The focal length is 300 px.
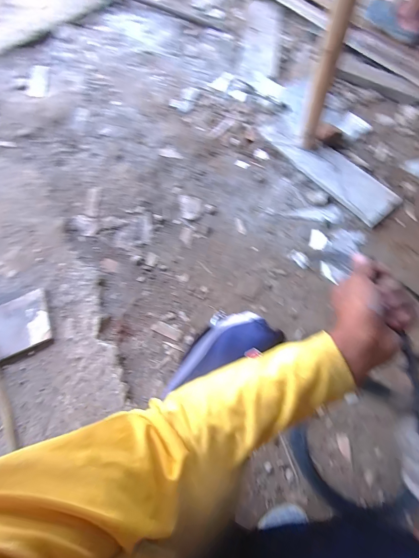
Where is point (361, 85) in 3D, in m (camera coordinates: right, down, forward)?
(0.654, -0.839, 1.224)

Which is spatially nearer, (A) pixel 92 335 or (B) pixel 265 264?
(A) pixel 92 335

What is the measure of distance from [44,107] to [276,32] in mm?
1180

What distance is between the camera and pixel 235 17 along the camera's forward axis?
149.1cm

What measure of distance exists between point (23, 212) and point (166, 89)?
0.798 metres

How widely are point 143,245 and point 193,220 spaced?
19.5 centimetres

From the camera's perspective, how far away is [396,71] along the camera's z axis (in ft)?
4.037

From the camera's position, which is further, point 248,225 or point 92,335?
point 248,225

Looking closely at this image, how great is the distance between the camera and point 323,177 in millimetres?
1083

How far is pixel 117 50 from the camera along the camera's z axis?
4.695ft

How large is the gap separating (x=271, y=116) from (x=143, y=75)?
0.645 metres

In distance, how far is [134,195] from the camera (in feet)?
3.684

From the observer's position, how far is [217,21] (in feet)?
4.793

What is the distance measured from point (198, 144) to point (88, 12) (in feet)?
4.118

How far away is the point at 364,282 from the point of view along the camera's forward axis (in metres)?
0.326

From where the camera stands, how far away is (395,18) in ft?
3.678

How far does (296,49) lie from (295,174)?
2.504ft

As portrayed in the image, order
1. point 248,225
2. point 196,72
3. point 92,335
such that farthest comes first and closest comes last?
point 196,72 > point 248,225 > point 92,335

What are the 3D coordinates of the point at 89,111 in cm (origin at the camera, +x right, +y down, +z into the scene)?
(-54.0, -76.0, 130.0)

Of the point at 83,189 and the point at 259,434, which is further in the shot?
the point at 83,189

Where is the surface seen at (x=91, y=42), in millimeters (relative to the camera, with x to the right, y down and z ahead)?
(-615, -1243, 1483)

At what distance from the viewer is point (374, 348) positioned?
0.984 feet

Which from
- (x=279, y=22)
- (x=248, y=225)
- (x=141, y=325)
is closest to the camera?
(x=141, y=325)
